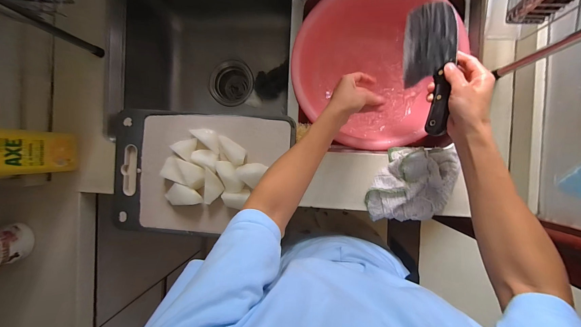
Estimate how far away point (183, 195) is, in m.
0.50
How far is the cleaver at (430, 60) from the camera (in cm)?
42.0
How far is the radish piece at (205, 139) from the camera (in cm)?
52.4
